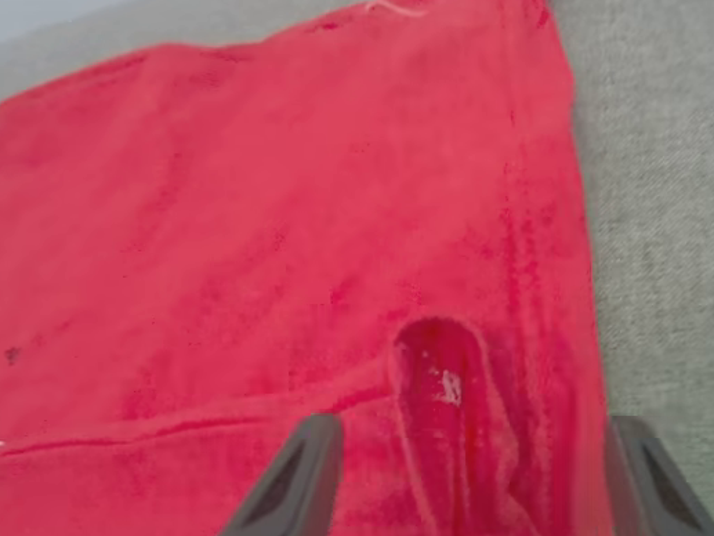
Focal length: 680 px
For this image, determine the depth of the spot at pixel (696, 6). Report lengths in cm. 19.1 centimeters
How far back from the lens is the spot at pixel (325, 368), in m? 0.158 meters
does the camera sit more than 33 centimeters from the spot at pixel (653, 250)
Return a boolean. false
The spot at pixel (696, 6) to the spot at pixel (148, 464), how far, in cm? 18.9 centimeters
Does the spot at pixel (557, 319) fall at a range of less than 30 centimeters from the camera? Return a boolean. true
